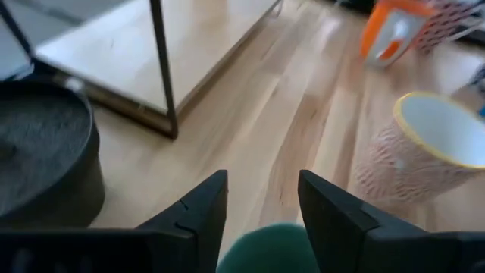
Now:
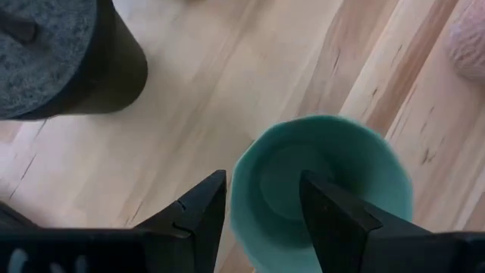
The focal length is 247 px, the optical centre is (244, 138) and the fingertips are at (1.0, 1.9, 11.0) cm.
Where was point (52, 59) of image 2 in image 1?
[19, 175]
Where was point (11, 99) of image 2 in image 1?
out of view
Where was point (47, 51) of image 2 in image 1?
[16, 169]
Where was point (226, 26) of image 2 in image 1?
[186, 168]
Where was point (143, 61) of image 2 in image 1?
[101, 194]
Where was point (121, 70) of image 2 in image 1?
[82, 196]
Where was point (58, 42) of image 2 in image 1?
[34, 162]
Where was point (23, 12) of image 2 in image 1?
[8, 136]
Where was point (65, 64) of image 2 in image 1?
[33, 181]
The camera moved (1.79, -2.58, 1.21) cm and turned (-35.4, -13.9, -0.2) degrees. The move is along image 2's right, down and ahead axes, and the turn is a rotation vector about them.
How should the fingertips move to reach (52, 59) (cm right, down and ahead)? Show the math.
Match in image 1: (19, 175)
Lens distortion: small
Without the rotation = (19, 175) rotated by (35.4, 13.9, 0.2) degrees = (95, 19)
Disparity in x = 95 − 52 = 43 px
Pixels from centre = 95 − 244 = -149 px
Depth = (focal length × move right − pixels from centre × move ahead) / disparity = (247 × 1.79 − (-149) × 1.21) / 43 = (442.13 − (-180.29)) / 43 = 622.42 / 43 = 14.5 cm
Right of the camera = (x − centre x) × depth / focal length = (52 − 244) × 14.5 / 247 = -11.3 cm
Down from the camera = (y − centre y) × depth / focal length = (59 − 138) × 14.5 / 247 = -4.6 cm
Offset = (right, down, depth) − fingertips = (-11.3, -4.6, 14.5) − (1.0, 1.9, 11.0) = (-12.3, -6.5, 3.5) cm
If I closed now, would that point be between the fingertips? no
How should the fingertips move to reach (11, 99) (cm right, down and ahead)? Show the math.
Match in image 1: out of view, so can't triangulate
Estimated depth ≈ 14.0 cm
Right of the camera ≈ -13.4 cm
Down from the camera ≈ -2.3 cm
Offset = (right, down, depth) − fingertips = (-13.4, -2.3, 14.0) − (1.0, 1.9, 11.0) = (-14.4, -4.2, 3.0) cm
If I closed now, would that point be between the fingertips? no
